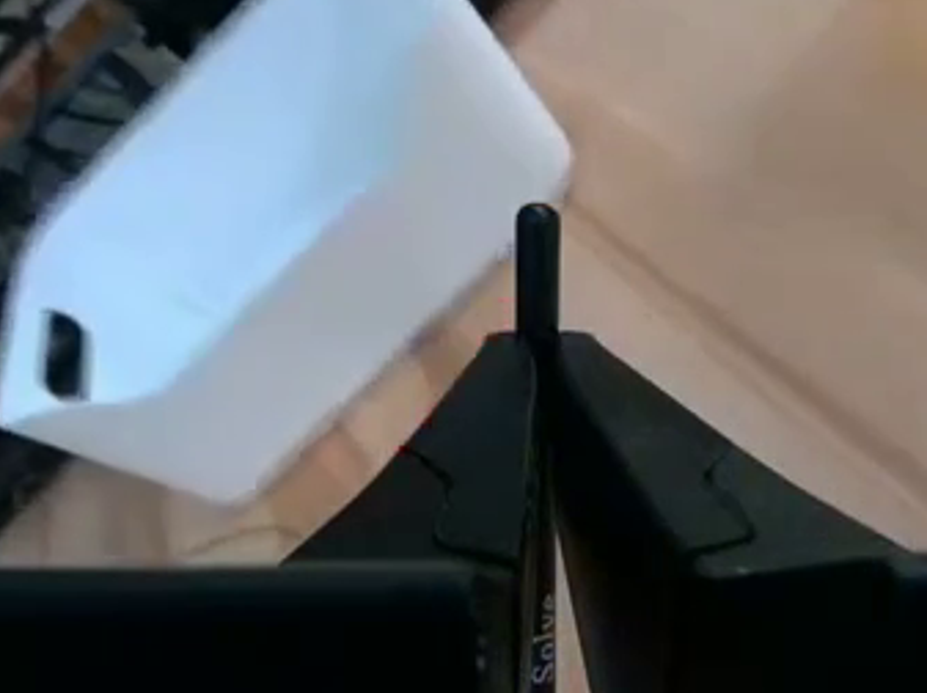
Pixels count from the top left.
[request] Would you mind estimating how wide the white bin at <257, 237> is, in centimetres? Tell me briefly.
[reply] 18.0cm
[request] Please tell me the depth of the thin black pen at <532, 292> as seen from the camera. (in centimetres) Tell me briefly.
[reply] 10.6cm.
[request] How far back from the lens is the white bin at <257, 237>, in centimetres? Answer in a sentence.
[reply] The camera is 38.9cm from the white bin at <257, 237>.
